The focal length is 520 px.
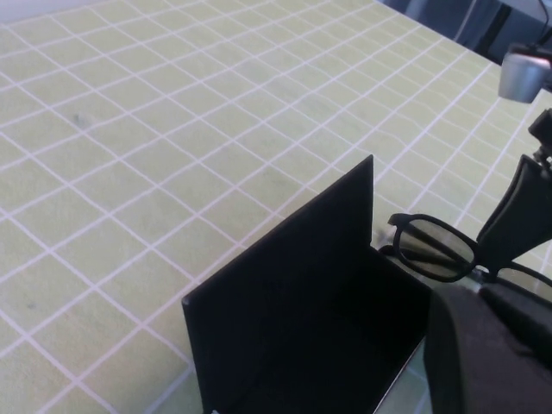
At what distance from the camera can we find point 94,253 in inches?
13.52

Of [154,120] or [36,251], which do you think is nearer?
[36,251]

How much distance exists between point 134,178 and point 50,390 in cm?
18.6

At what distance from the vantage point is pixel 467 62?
724 millimetres

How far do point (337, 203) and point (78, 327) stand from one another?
0.165 m

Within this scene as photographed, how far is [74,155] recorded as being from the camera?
41.8cm

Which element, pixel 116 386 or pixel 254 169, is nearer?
pixel 116 386

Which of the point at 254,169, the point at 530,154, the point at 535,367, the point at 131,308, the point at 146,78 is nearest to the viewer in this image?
the point at 535,367

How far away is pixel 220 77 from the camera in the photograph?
0.557 m

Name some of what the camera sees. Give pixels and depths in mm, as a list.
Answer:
- case lid [289, 276]: 284 mm

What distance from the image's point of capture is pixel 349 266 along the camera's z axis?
349 mm

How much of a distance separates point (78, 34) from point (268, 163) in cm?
26.0

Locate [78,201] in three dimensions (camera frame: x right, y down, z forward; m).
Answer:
(-0.142, -0.010, 0.382)

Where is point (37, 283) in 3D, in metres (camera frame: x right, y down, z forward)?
(-0.143, 0.042, 0.319)

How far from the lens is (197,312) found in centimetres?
22.6

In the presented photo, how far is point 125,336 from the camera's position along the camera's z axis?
30.4cm

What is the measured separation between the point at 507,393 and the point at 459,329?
21mm

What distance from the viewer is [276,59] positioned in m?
0.618
